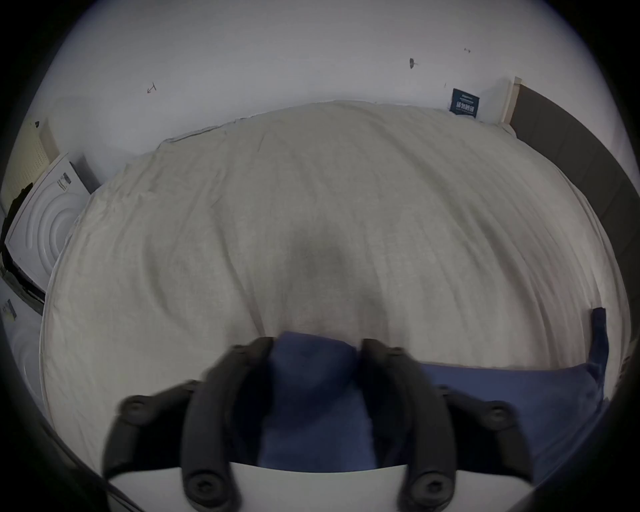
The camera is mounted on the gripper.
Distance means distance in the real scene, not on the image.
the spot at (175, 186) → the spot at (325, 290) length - 31.4 cm
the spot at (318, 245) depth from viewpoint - 15.8 cm
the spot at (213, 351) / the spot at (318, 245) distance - 11.8 cm
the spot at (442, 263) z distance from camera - 14.2 cm
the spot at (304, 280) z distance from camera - 14.2 cm
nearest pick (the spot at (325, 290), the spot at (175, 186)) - the spot at (325, 290)
